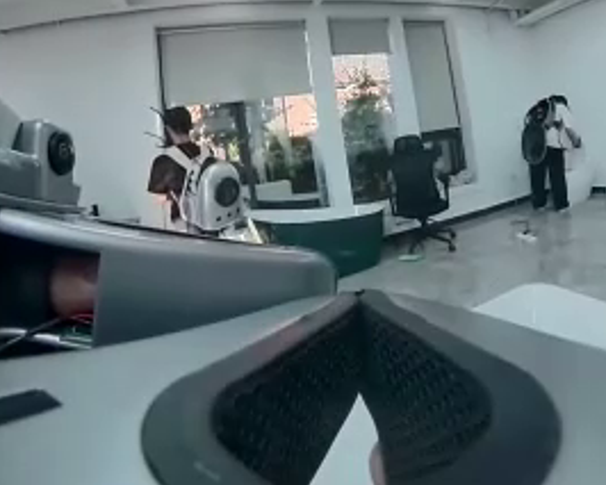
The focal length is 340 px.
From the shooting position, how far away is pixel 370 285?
2.880 metres

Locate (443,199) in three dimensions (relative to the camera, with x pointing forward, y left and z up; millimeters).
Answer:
(3322, -1419, 391)

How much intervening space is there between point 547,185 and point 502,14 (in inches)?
96.26

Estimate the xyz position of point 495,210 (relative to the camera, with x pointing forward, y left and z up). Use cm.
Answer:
(400.5, -243.7, 29.6)

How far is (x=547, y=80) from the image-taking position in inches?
140.47

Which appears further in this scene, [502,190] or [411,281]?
[502,190]

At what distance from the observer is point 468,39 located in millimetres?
3441

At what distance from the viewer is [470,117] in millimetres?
3675

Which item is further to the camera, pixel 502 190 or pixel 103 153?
pixel 502 190

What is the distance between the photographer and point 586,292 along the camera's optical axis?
1.843 meters

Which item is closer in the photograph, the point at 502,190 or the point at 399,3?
the point at 399,3

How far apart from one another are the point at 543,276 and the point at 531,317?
1.486m

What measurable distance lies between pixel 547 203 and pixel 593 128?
3.751 feet

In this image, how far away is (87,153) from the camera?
2968mm

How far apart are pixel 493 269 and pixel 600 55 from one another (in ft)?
9.944

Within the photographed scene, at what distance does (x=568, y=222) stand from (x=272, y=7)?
3.877 m

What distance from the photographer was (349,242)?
305.7 centimetres

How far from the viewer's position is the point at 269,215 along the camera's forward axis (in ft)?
10.201

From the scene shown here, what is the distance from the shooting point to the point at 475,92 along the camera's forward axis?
361.6cm

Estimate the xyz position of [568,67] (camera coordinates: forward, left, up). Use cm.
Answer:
(317.5, -340.3, 203.8)

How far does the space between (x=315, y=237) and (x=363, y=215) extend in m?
0.472
